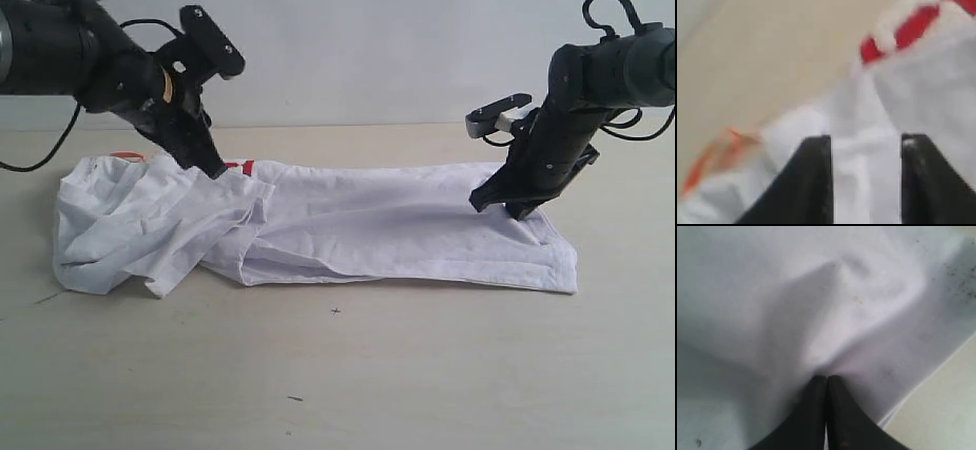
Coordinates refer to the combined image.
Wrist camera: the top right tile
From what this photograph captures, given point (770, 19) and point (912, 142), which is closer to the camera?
point (912, 142)

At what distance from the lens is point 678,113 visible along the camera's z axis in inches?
14.72

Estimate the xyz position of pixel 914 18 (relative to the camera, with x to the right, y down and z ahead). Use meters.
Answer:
(0.042, -0.045, 0.232)

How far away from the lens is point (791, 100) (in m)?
0.314

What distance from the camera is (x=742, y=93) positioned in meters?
0.338

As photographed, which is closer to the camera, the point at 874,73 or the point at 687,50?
the point at 874,73

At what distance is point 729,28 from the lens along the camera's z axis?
353mm

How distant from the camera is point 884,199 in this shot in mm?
270

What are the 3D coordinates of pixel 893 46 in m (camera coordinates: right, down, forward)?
(0.033, -0.032, 0.240)

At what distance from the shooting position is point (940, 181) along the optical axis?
0.093m

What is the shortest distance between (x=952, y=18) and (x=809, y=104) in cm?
9.6

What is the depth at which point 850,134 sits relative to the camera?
269 mm

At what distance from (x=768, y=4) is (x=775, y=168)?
109mm

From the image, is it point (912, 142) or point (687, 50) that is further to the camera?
point (687, 50)

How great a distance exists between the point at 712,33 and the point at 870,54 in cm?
15.6

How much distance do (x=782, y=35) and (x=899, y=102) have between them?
10.7 cm

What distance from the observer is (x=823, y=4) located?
0.306 meters

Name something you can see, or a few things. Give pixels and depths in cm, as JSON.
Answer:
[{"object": "orange neck tag", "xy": [711, 158], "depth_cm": 34.9}, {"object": "red logo", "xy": [927, 12], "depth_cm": 22.8}]
